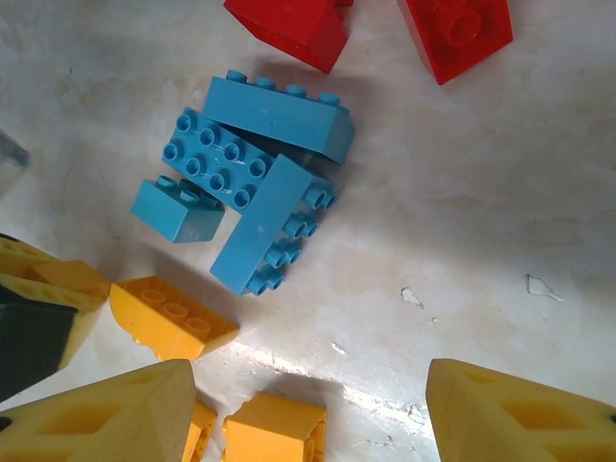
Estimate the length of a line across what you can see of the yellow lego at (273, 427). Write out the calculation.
Actual span ≈ 4.9 cm
Endpoints: (223, 427), (325, 427)
Span in the image = 325 − 223 = 102 px
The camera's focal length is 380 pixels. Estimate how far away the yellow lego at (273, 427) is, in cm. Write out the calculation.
Depth = focal length × actual span / span in the image = 380 × 4.9 / 102 = 18.3 cm
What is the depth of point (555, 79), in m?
0.151
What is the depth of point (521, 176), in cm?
15.6
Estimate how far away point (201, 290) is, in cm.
21.3
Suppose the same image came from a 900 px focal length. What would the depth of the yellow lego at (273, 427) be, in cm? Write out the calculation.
Depth = focal length × actual span / span in the image = 900 × 4.9 / 102 = 43.2 cm
